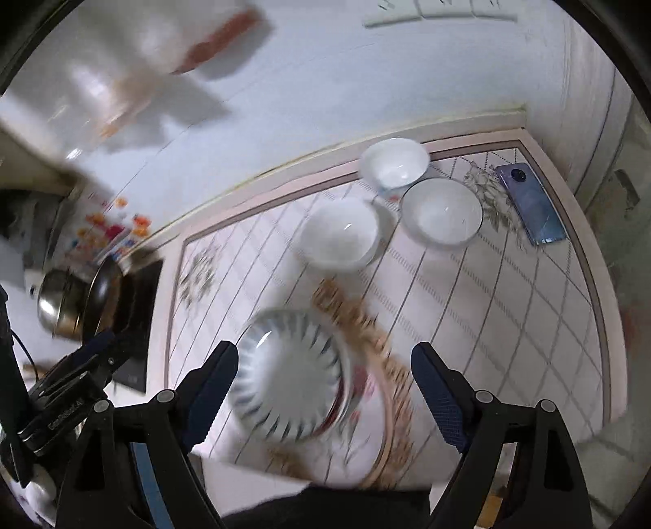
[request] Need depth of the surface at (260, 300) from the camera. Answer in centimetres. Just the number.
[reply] 43
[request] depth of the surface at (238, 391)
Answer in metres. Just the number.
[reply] 0.34
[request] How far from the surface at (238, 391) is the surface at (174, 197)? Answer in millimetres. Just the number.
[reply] 481
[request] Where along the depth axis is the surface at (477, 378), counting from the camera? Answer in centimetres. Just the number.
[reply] 25
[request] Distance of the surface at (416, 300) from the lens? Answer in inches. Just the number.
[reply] 13
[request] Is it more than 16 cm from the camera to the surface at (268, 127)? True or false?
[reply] true
